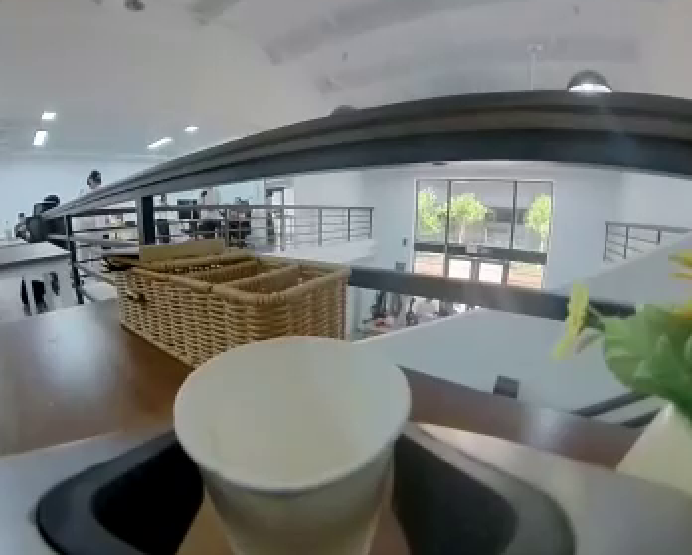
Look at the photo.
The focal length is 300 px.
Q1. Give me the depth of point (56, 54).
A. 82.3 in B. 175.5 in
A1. A

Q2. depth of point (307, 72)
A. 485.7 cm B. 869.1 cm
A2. A

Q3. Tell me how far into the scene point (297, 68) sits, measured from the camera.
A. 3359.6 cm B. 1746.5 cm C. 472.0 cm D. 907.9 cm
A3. C

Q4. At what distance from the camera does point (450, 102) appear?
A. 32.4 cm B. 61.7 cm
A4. A

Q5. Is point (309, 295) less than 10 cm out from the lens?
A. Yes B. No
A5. B

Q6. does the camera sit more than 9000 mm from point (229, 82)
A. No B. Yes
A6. A

